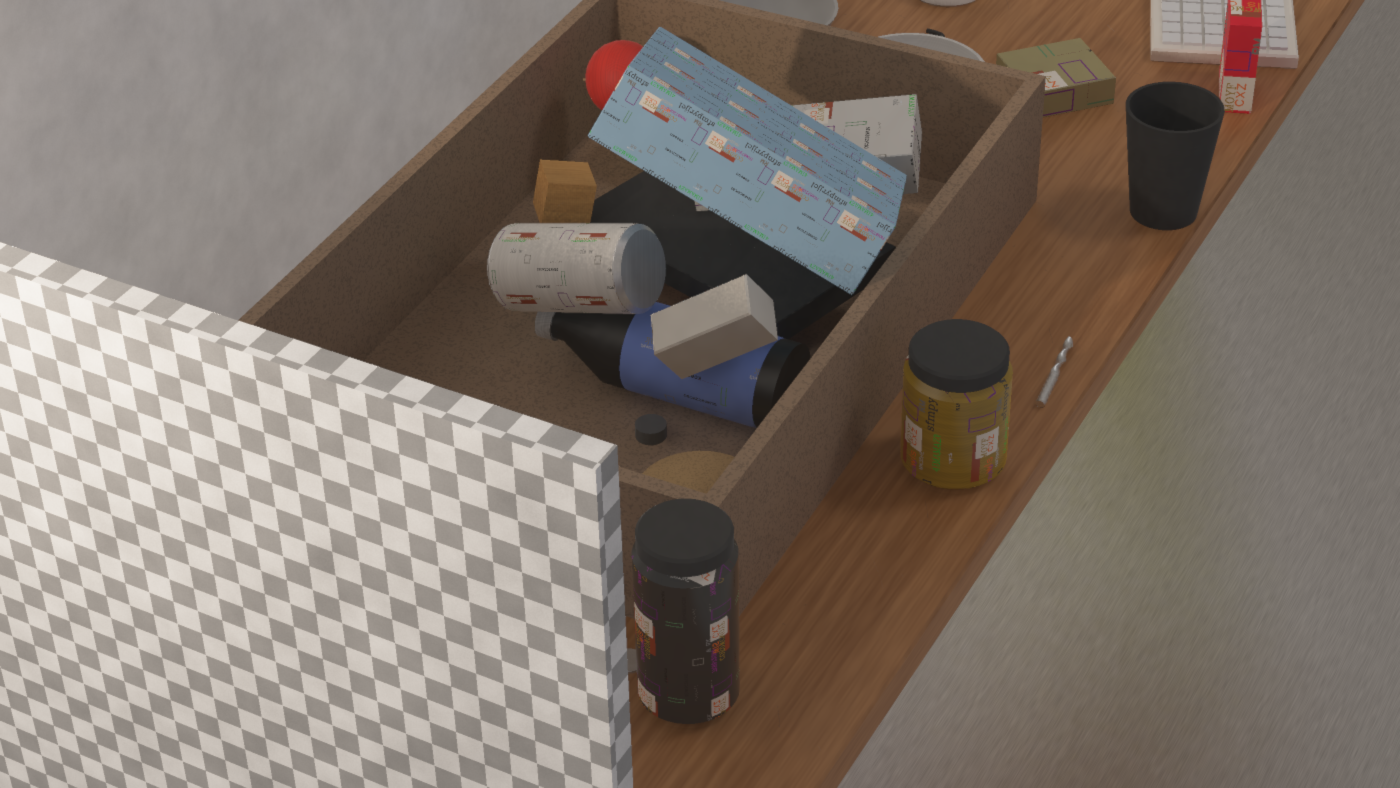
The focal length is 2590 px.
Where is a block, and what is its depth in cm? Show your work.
Pixel: (714, 327)
Edge pixels: (654, 351), (772, 302)
Apparent span = sqrt((772 - 654)**2 + (351 - 302)**2) = 128 px
Physical span ~ 9.2 cm
Distance from the camera = focal length * physical span / apparent span = 2590 * 9.2 / 128 = 186.2 cm
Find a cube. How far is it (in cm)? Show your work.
Pixel: (564, 192)
Edge pixels: (535, 191), (594, 194)
Apparent span = sqrt((594 - 535)**2 + (194 - 191)**2) = 59 px
Physical span ~ 4.6 cm
Distance from the camera = focal length * physical span / apparent span = 2590 * 4.6 / 59 = 201.9 cm
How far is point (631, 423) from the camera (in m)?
1.93
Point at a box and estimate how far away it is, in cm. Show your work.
Pixel: (752, 159)
Edge pixels: (620, 79), (886, 238)
Apparent span = sqrt((886 - 620)**2 + (238 - 79)**2) = 310 px
Physical span ~ 22.0 cm
Distance from the camera = focal length * physical span / apparent span = 2590 * 22.0 / 310 = 183.8 cm
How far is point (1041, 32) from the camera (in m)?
2.38
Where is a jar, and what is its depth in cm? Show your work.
Pixel: (956, 404)
Edge pixels: (953, 489), (960, 319)
Apparent span = sqrt((960 - 953)**2 + (489 - 319)**2) = 170 px
Physical span ~ 12.2 cm
Distance from the camera = focal length * physical span / apparent span = 2590 * 12.2 / 170 = 185.9 cm
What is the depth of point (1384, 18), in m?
3.88
